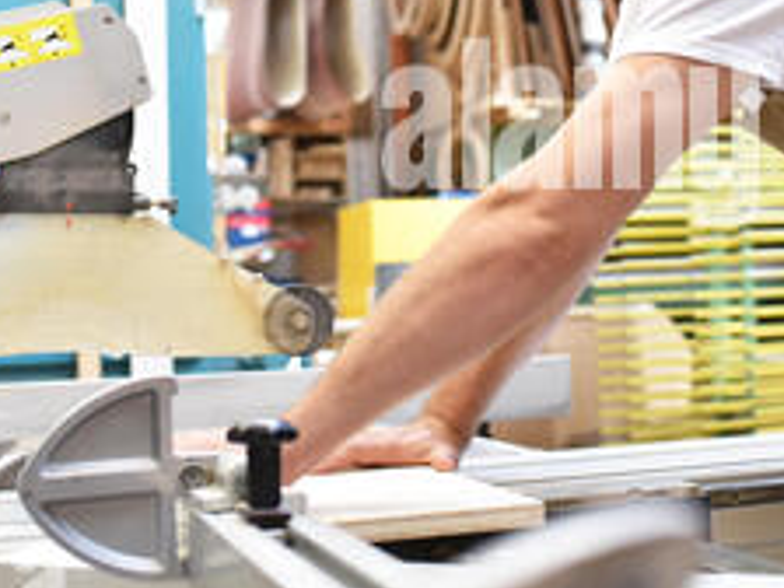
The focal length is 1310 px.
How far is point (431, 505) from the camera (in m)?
1.11
